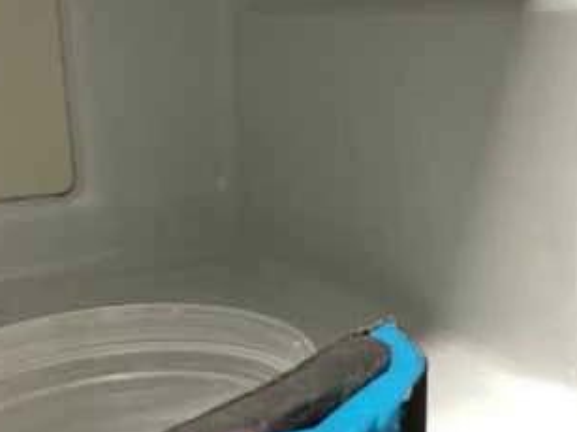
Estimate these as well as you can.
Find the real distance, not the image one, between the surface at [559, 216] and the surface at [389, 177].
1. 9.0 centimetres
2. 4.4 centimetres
1
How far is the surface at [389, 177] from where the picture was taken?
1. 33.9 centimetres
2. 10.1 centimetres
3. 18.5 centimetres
1
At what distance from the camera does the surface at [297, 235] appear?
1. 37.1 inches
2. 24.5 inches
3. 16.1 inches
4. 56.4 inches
3
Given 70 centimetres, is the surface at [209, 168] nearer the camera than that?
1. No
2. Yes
2
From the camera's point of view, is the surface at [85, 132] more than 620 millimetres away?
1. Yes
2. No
2
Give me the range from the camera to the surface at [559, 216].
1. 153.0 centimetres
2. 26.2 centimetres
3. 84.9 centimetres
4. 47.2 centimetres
2
